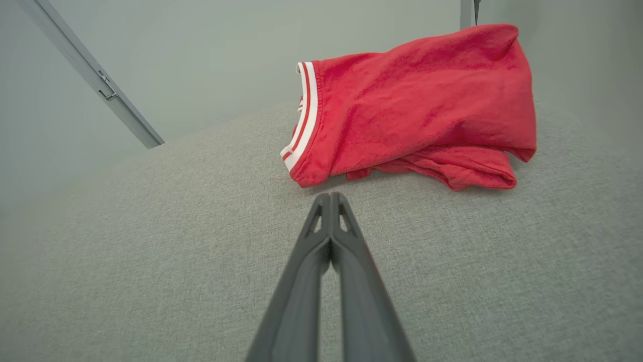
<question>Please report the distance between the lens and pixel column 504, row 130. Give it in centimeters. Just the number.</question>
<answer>18</answer>
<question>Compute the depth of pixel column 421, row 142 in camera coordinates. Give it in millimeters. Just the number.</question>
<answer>191</answer>
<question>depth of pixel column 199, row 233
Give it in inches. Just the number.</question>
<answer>9</answer>
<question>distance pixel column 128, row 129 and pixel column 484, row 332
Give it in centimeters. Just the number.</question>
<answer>94</answer>
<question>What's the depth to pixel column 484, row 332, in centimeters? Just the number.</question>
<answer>13</answer>
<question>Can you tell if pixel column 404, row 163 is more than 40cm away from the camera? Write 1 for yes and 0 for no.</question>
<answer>0</answer>
